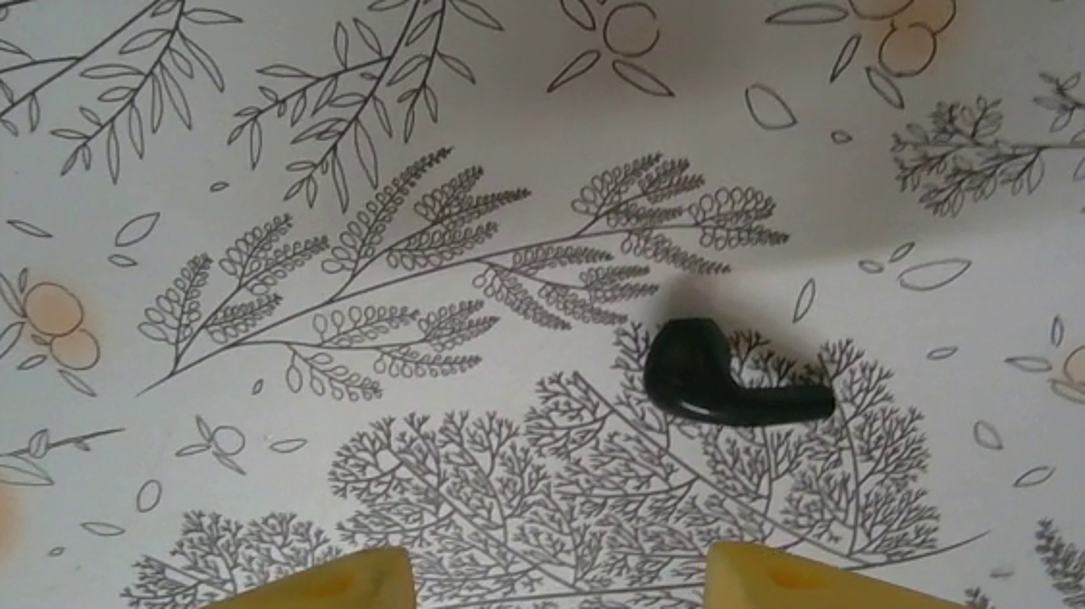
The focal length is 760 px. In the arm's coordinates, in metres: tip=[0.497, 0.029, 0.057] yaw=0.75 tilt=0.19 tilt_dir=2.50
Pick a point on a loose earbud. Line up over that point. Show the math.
Loose earbud: at (729, 380)
Where the gripper would land: (564, 438)
Gap right in the picture ≈ 0.026 m
Gap up in the picture ≈ 0.014 m
Picture right, in the arm's axes = (cos(yaw), sin(yaw)) = (cos(0.75), sin(0.75)) = (0.732, 0.682)
Picture up, in the arm's axes = (-sin(yaw), cos(yaw)) = (-0.682, 0.732)
Move = gap right × picture right + gap up × picture up = 0.026 × (0.732, 0.682) + 0.014 × (-0.682, 0.732) = (0.009, 0.028) m
New position = tip + move = (0.497, 0.029) + (0.009, 0.028) = (0.506, 0.057) m
Distance to move = √(0.009² + 0.028²) = 0.029 m
Already lined up (within 0.02 m)? 0.029 ≥ 0.02, so no
